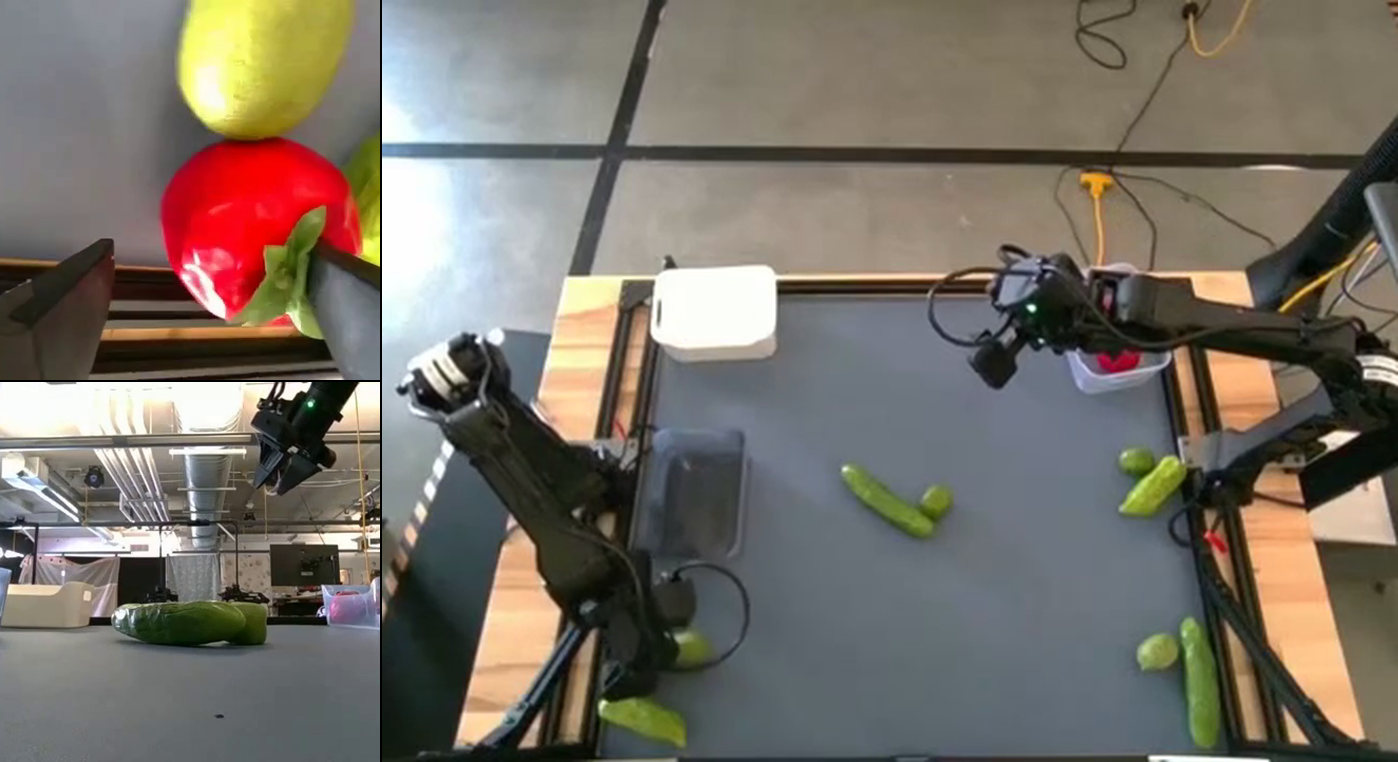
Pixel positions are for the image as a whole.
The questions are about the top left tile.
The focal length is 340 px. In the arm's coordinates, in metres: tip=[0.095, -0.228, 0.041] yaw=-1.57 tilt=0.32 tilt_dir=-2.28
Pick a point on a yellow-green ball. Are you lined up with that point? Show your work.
Yellow-green ball: at (265, 63)
Going straight down, the gripper lands at: (208, 253)
Error right in the image ≈ 0.017 m
Error up in the image ≈ 0.055 m
Image right, in the arm's axes = (cos(yaw), sin(yaw)) = (cos(-1.57), sin(-1.57)) = (0.001, -1.000)
Image up, in the arm's axes = (-sin(yaw), cos(yaw)) = (1.000, 0.001)
Move = error right · image right + error up · image up = 0.017 · (0.001, -1.000) + 0.055 · (1.000, 0.001) = (0.055, -0.017) m
Goal = tip + move = (0.095, -0.228) + (0.055, -0.017) = (0.150, -0.245) m
Length of the move = √(0.055² + (-0.017)²) = 0.058 m
Lined up (within 0.02 m)? 0.058 ≥ 0.02, so no
